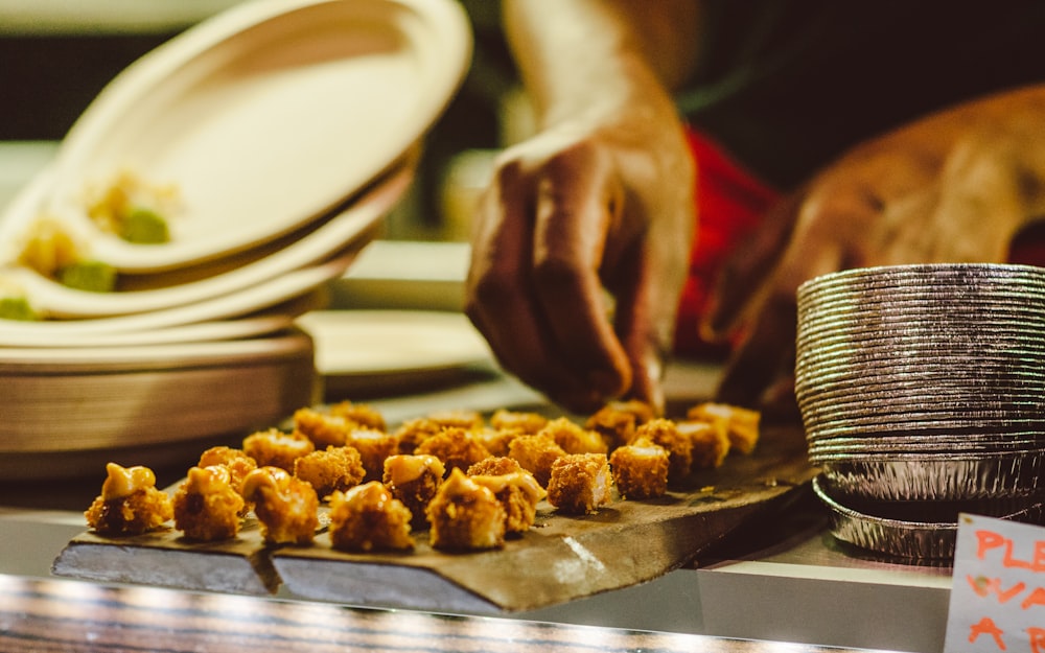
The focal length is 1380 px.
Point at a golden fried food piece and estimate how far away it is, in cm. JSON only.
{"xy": [129, 503], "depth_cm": 51.1}
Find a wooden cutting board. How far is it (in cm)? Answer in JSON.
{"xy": [492, 572], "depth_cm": 47.1}
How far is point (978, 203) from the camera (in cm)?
72.6
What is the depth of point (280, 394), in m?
0.68
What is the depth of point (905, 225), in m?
0.70
